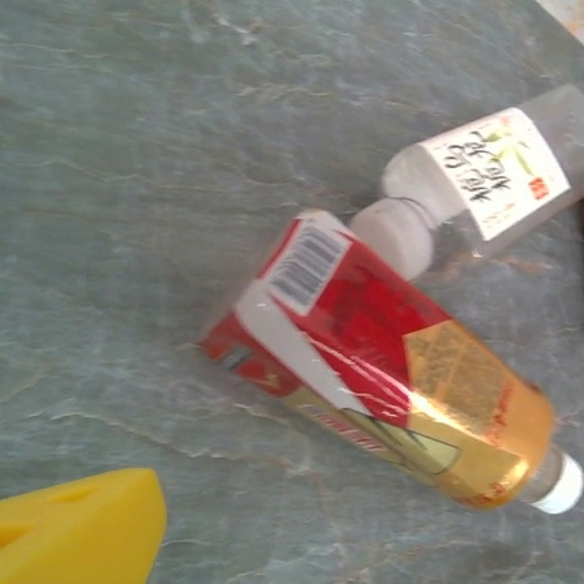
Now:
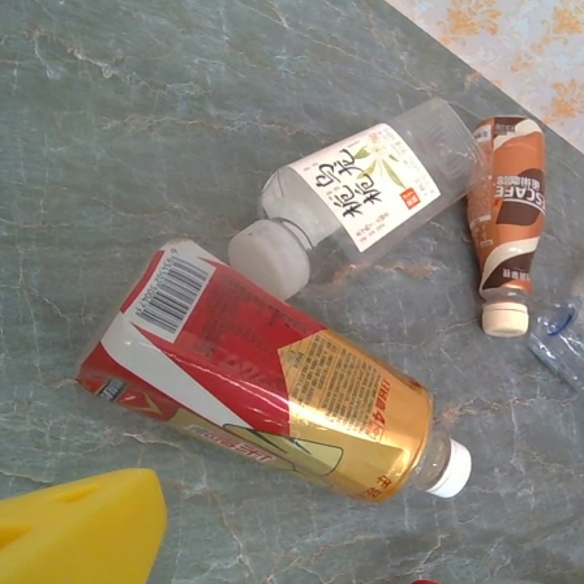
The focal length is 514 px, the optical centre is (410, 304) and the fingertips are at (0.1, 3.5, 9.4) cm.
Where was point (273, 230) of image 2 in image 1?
[400, 209]
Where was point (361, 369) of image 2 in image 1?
[485, 366]
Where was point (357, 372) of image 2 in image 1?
[481, 368]
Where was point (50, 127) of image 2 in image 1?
[191, 89]
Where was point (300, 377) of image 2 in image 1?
[425, 367]
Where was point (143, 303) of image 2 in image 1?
[278, 272]
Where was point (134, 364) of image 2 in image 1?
[264, 334]
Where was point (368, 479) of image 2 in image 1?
[479, 484]
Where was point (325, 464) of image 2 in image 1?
[437, 463]
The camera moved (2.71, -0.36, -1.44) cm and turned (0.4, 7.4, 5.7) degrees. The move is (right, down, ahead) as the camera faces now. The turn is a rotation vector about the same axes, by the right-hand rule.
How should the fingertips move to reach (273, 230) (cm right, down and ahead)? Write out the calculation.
In image 1: (400, 209)
Lens distortion: small
Without the rotation = (400, 209) rotated by (-0.4, -7.4, -5.7) degrees = (324, 216)
Disparity in x = 324 - 273 = 51 px
Pixels from centre = 324 - 410 = -86 px
Depth = (focal length * move right - pixels from centre * move ahead) / disparity = (514 * 2.71 - (-86) * (-1.44)) / 51 = (1392.94 - 123.84) / 51 = 1269.1 / 51 = 24.9 cm
Right of the camera = (x - centre x) * depth / focal length = (273 - 410) * 24.9 / 514 = -6.6 cm
Down from the camera = (y - centre y) * depth / focal length = (230 - 304) * 24.9 / 514 = -3.6 cm
Offset = (right, down, depth) - fingertips = (-6.6, -3.6, 24.9) - (0.1, 3.5, 9.4) = (-6.7, -7.1, 15.5) cm
Between the fingers? no
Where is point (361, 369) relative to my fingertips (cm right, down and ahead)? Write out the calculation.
In image 1: (485, 366)
Lens distortion: small
Without the rotation = (485, 366) rotated by (-0.4, -7.4, -5.7) degrees = (424, 365)
Disparity in x = 424 - 361 = 63 px
Pixels from centre = 424 - 410 = 14 px
Depth = (focal length * move right - pixels from centre * move ahead) / disparity = (514 * 2.71 - 14 * (-1.44)) / 63 = (1392.94 - (-20.16)) / 63 = 1413.1 / 63 = 22.4 cm
Right of the camera = (x - centre x) * depth / focal length = (361 - 410) * 22.4 / 514 = -2.1 cm
Down from the camera = (y - centre y) * depth / focal length = (369 - 304) * 22.4 / 514 = 2.8 cm
Offset = (right, down, depth) - fingertips = (-2.1, 2.8, 22.4) - (0.1, 3.5, 9.4) = (-2.2, -0.7, 13.0) cm
Between the fingers? no
